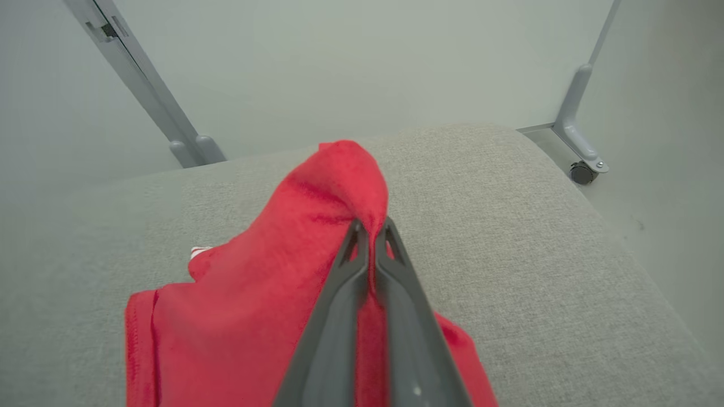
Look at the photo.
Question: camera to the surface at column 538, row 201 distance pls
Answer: about 26.6 centimeters

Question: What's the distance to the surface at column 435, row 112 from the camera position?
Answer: about 70.4 centimeters

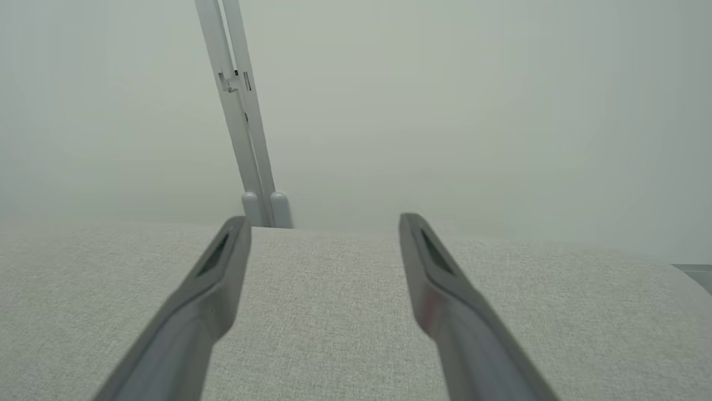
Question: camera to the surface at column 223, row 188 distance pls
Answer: about 82.8 centimeters

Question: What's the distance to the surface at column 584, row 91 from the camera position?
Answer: about 64.5 centimeters

